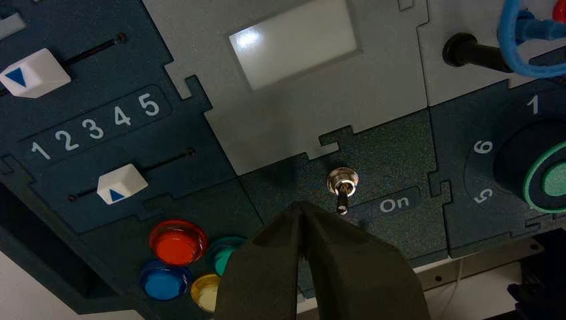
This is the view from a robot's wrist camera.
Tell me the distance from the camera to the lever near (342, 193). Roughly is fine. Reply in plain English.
Somewhere near 145 mm.
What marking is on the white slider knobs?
A blue triangle
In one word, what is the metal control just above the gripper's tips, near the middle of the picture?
Switch
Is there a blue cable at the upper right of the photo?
Yes, there is
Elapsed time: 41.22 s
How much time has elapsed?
The elapsed time is 41.22 s.
